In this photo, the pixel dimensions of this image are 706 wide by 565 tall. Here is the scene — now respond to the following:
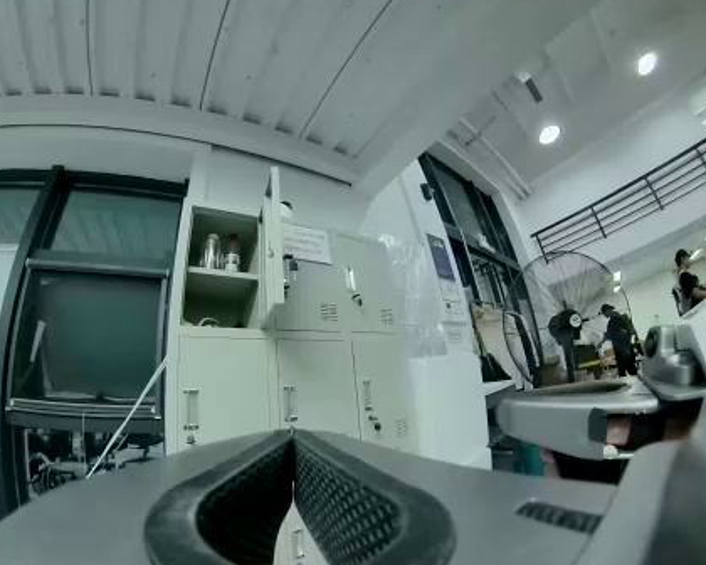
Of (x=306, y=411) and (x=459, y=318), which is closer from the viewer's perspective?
(x=306, y=411)

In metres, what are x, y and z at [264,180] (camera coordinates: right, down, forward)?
(-0.550, -0.679, 1.540)

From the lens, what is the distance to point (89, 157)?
0.968 m

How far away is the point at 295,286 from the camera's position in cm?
85.3

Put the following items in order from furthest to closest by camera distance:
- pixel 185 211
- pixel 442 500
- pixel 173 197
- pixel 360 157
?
pixel 360 157
pixel 173 197
pixel 185 211
pixel 442 500

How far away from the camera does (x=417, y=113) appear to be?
1471 millimetres

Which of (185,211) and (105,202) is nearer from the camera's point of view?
(185,211)

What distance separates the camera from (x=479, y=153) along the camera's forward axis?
4.926 metres

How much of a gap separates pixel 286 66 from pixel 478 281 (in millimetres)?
3557

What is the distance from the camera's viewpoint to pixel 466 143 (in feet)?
15.277

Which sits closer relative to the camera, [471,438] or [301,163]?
[471,438]

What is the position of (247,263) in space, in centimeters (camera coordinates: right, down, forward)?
(-42.5, -8.5, 97.8)

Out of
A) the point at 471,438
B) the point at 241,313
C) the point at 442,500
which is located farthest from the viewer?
the point at 471,438

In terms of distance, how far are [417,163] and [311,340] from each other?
2.919 m

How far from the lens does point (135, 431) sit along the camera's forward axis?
2.610 ft

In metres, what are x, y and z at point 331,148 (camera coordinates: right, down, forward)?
(-0.128, -1.040, 1.880)

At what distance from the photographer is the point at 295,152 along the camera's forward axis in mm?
1651

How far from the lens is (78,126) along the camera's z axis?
32.73 inches

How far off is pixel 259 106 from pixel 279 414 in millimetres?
1759

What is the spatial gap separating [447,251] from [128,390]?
2.809 metres

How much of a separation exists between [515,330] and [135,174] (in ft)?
11.586

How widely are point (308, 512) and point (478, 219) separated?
5.675 metres

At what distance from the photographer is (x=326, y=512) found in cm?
7.2
